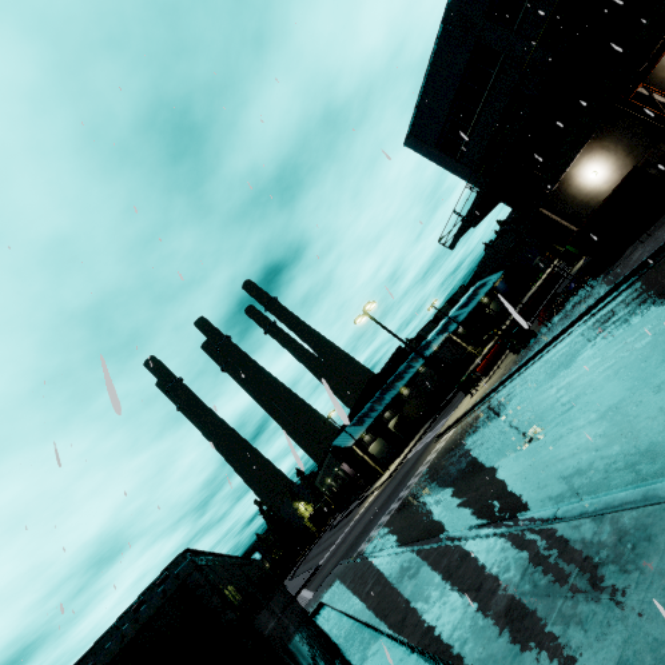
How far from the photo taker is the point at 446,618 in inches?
308

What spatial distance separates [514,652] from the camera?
17.9 ft

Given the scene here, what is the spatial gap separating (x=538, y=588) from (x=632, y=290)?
493 inches

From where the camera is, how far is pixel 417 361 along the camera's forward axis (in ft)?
219

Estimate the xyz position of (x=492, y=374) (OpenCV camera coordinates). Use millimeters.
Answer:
(11229, 3015, 31581)

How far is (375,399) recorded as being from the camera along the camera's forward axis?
65.1 meters

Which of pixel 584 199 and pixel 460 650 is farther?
pixel 584 199

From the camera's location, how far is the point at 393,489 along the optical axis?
35.7m

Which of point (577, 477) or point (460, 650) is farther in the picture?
point (577, 477)

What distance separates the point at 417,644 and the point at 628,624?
5.01 meters

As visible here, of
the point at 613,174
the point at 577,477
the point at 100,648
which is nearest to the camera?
the point at 100,648

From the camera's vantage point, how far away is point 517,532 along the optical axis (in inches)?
314

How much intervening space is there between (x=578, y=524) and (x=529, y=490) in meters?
3.59

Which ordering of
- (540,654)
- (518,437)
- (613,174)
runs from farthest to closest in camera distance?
(613,174), (518,437), (540,654)

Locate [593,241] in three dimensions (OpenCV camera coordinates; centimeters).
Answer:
(1086, -383, 1899)

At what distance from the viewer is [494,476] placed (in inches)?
512

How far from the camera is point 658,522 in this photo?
16.4 feet

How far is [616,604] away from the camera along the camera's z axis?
463 cm

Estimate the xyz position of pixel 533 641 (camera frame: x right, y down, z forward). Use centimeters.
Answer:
(237, 368, 530)

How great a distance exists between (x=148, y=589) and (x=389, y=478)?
151ft

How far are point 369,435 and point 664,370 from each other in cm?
5718

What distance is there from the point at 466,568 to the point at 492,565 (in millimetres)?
1083

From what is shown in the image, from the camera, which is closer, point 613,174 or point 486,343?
point 613,174
